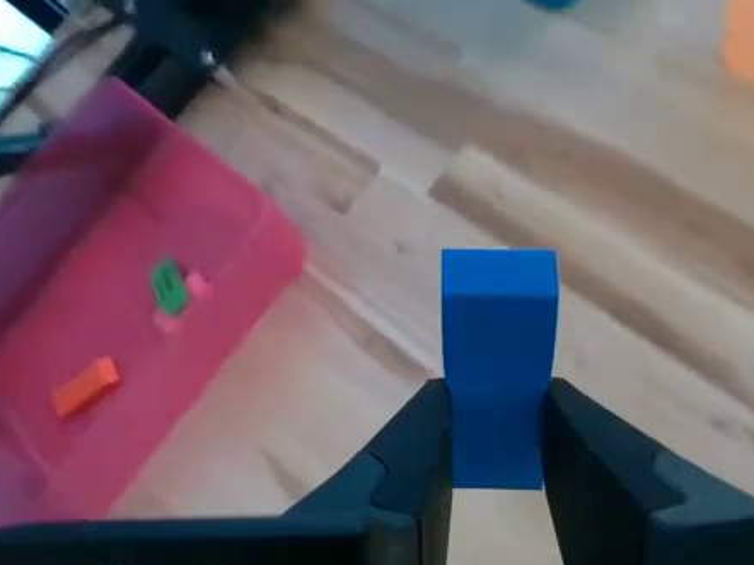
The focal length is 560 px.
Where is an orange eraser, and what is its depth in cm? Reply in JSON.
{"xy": [82, 388], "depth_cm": 38.9}
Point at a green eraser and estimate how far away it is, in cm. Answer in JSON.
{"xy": [166, 284], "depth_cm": 39.2}
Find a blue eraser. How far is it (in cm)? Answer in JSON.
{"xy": [497, 342], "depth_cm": 9.8}
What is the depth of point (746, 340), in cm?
29.5
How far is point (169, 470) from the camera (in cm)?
36.4
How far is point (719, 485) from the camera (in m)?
0.07
